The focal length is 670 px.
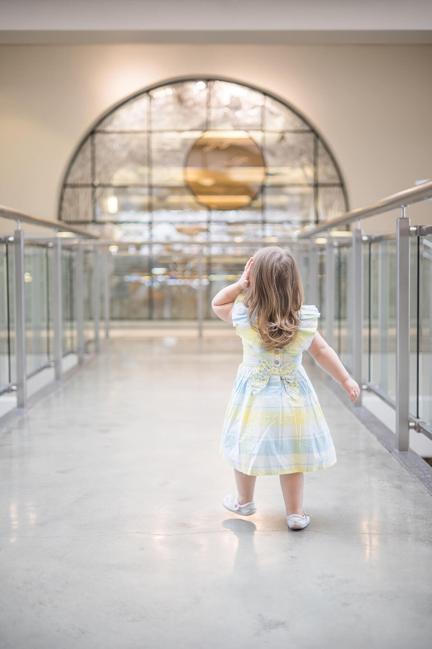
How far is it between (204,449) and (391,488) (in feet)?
2.98

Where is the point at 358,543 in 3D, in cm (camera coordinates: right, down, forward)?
(41, 63, 192)

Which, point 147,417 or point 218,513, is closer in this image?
point 218,513

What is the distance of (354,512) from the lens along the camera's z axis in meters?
2.18

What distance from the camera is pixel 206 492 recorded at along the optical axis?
2.41 m

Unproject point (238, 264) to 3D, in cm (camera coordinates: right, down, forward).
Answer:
(30, -79, 881)

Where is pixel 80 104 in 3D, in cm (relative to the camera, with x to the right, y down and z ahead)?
(-233, -379, 1148)

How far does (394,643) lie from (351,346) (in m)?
3.08

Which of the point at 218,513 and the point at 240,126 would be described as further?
the point at 240,126

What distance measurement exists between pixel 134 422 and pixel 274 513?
4.91 ft

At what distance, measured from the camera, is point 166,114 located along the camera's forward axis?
11.7 metres

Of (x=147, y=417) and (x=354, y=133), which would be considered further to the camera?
(x=354, y=133)

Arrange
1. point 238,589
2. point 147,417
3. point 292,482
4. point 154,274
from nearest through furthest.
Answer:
1. point 238,589
2. point 292,482
3. point 147,417
4. point 154,274

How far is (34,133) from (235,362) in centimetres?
744

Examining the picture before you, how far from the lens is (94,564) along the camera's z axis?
178 cm

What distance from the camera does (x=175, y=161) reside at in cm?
1188

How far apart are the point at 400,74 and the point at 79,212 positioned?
19.9 ft

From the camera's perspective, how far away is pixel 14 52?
11.4 m

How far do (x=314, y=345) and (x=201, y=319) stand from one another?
238 inches

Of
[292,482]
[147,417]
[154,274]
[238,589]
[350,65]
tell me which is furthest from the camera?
[350,65]

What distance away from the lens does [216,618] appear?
4.86 ft

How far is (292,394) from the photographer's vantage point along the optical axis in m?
2.05

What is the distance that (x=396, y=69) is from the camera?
1145 cm
